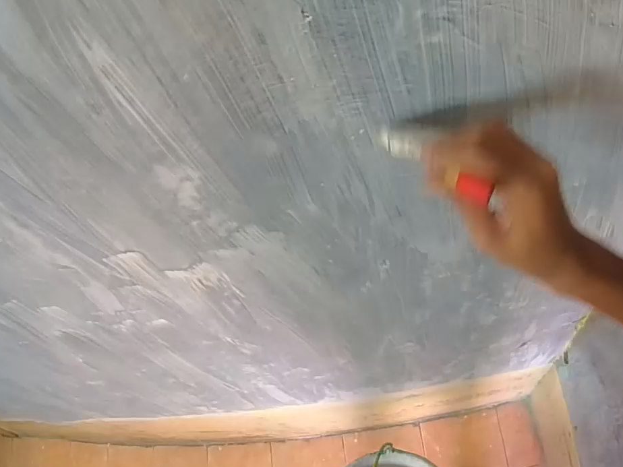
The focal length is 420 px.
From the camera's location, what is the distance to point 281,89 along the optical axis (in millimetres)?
343

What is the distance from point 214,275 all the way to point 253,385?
48.7 centimetres

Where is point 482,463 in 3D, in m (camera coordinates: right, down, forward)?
(0.606, 0.842, 1.255)

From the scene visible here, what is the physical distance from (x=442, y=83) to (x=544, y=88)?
10.5 centimetres

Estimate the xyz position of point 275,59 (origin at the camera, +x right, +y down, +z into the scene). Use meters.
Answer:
(-0.032, -0.143, 0.319)

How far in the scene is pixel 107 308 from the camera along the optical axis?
634 mm

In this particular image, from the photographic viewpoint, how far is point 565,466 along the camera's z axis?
96.7 centimetres

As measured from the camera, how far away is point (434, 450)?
135.5 centimetres

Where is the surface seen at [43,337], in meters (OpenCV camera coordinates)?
(-0.556, 0.199, 0.703)

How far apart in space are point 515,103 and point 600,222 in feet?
0.951

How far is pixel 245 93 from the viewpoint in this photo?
1.139 feet

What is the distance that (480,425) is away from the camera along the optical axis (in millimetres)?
1338

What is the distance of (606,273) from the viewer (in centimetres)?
24.9

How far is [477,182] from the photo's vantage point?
22.9 centimetres

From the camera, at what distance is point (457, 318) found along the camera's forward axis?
2.377 feet
